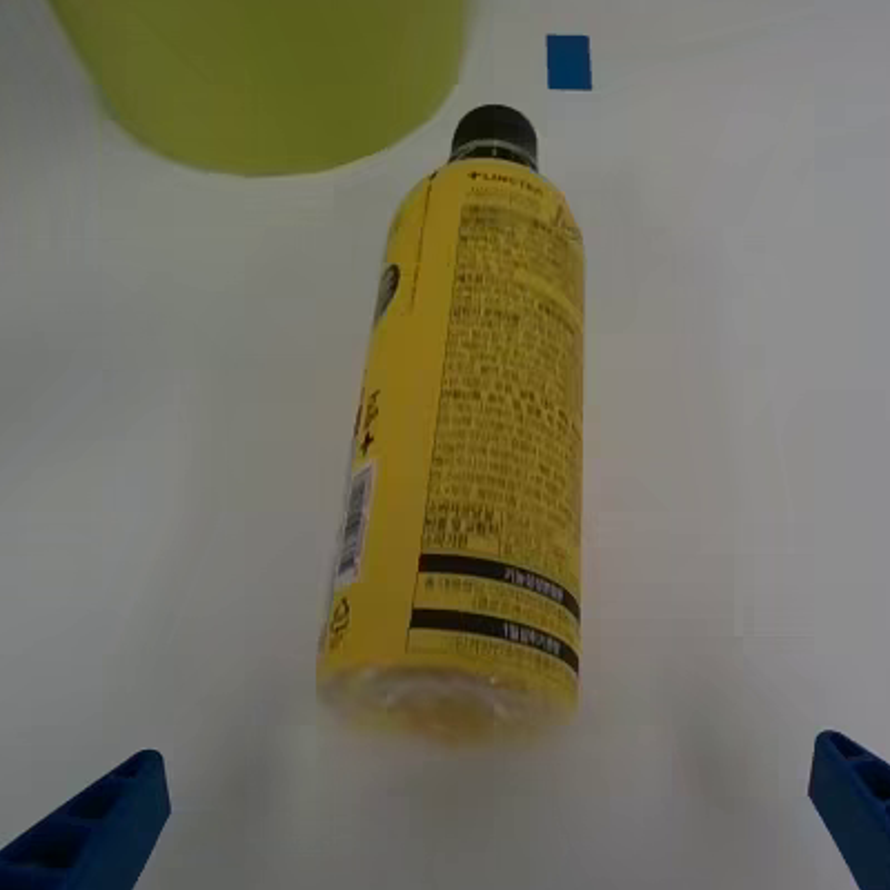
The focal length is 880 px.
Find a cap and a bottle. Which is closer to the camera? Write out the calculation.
Cap: at (503, 134), depth ~ 28.2 cm
Bottle: at (459, 544), depth ~ 19.5 cm
Depths: 19.5 < 28.2
Closer to the camera: bottle
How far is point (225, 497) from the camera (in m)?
0.27
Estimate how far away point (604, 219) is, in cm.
33.3
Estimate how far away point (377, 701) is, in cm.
21.1
